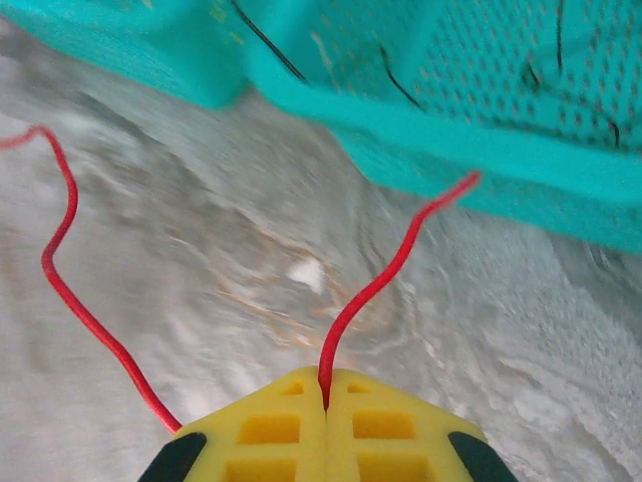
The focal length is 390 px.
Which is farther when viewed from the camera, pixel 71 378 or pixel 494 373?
pixel 71 378

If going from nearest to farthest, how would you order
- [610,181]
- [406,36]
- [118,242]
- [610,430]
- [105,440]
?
[610,181] → [610,430] → [105,440] → [118,242] → [406,36]

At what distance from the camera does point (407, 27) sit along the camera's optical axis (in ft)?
0.92

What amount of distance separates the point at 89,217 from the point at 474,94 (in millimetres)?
268

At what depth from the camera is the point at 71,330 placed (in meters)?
0.23

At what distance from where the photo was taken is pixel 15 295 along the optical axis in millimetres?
249

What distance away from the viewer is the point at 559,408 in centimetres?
18.2

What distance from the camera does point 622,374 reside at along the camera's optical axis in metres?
0.18

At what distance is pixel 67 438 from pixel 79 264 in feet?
0.33

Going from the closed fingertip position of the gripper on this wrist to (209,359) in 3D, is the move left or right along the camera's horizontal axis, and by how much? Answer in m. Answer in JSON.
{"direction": "left", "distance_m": 0.063}

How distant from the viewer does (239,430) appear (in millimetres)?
67

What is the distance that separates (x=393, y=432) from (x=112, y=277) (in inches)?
8.80

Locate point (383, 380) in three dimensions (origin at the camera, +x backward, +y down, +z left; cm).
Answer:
(-19.8, 7.0, -3.1)

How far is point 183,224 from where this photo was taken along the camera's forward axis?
0.823 feet

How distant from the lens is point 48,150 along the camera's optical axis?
0.963 feet

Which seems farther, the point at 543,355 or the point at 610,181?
the point at 543,355

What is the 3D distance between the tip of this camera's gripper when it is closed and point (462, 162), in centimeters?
7.8

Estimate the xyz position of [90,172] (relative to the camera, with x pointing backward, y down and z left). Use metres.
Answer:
(-0.279, -0.050, 0.166)

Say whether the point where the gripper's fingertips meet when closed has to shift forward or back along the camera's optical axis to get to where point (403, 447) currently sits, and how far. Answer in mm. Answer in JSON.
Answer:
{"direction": "back", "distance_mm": 34}

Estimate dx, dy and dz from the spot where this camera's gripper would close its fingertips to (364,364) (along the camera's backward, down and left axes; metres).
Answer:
(-0.109, 0.028, -0.021)

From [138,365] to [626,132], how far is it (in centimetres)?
31.2

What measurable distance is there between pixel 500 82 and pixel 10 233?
1.134 feet

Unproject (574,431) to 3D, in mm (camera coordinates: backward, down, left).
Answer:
(-178, 87, -115)

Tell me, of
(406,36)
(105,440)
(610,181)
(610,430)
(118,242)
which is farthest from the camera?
(406,36)

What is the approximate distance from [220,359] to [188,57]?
0.17 metres

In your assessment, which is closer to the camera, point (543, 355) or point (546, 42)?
point (543, 355)

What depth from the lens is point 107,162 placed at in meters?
0.28
